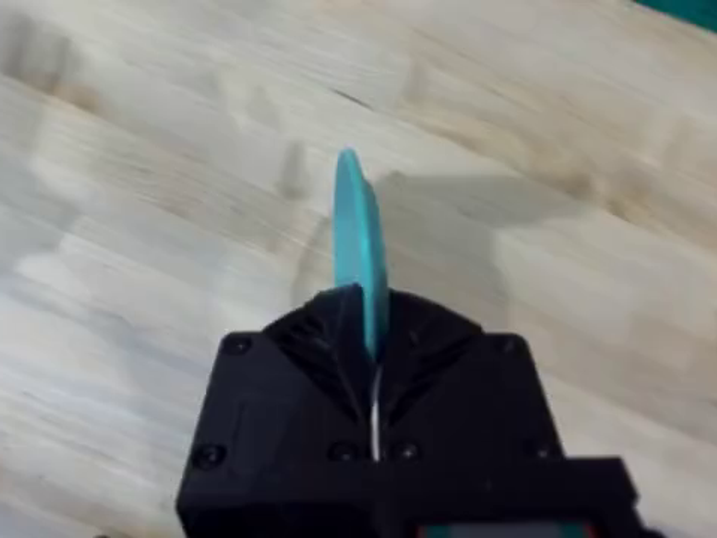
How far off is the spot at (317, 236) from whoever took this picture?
42.6 centimeters
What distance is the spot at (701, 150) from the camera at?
41.4 centimeters
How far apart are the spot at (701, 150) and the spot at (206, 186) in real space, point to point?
38.1 centimeters
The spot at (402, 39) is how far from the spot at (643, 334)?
29.7 centimeters
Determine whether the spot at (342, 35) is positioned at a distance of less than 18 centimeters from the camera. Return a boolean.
false
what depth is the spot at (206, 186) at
42.2 centimeters
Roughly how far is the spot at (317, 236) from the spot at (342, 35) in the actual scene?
15.3 centimeters
